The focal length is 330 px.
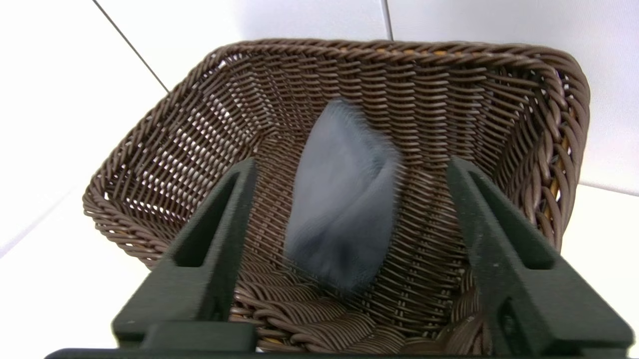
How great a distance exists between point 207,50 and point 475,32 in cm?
28.4

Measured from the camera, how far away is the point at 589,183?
8.99 inches

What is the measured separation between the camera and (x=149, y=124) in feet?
0.89

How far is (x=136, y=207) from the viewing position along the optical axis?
10.06 inches

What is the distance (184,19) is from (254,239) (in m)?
0.24

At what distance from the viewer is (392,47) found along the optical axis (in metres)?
0.22

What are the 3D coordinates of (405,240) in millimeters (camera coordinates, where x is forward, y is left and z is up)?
(238, -61, -43)

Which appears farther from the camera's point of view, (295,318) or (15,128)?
(15,128)

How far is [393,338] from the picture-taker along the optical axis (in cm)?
19.4

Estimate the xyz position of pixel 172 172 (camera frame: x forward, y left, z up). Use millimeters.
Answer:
(290, 134, 8)

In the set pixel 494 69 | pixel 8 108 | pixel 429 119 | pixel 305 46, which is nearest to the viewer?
pixel 494 69

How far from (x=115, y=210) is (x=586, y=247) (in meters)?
0.31

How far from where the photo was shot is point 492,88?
0.19 meters

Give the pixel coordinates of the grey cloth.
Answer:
(345, 199)

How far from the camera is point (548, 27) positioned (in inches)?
6.57

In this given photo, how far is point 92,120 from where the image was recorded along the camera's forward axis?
44.5 centimetres

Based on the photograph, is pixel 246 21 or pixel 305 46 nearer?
pixel 305 46

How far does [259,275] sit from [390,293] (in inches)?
3.65
